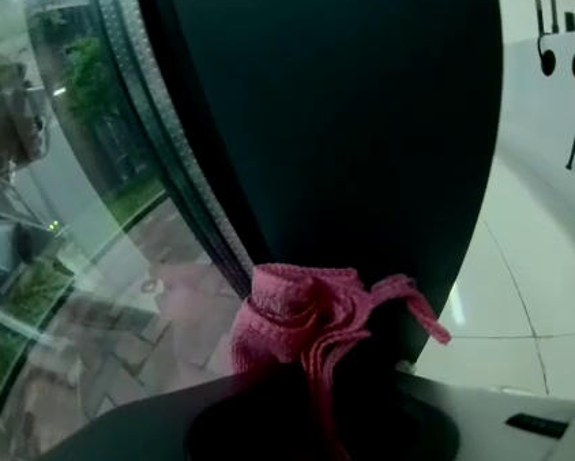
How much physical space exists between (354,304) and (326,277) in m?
0.020

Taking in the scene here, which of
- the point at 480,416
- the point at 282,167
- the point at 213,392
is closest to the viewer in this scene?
the point at 480,416

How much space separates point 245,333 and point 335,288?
0.054m

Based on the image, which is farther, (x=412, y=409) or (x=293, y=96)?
(x=293, y=96)

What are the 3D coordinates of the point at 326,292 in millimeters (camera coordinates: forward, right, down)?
(98, 19, 31)

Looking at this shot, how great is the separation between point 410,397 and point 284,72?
113 millimetres

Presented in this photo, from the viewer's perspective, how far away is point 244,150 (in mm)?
83

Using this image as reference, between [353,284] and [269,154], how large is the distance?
0.234ft

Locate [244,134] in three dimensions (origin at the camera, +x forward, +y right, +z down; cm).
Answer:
(7.9, -1.7, -3.8)

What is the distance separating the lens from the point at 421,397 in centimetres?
4.3

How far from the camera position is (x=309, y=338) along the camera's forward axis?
0.092m

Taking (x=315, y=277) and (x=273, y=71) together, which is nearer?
(x=273, y=71)

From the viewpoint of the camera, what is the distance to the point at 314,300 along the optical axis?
9.7 centimetres

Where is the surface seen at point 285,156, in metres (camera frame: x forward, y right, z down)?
(0.079, -0.001, -0.029)

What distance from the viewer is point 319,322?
95 millimetres

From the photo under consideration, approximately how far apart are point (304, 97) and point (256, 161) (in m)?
0.032

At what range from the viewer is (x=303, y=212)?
0.092 m

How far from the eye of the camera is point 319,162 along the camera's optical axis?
76 mm

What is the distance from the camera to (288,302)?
9.8 cm

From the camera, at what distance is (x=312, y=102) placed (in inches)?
2.52

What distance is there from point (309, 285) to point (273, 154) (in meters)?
0.062

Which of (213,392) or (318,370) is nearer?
(213,392)

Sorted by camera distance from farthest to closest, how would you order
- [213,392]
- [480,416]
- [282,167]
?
1. [282,167]
2. [213,392]
3. [480,416]
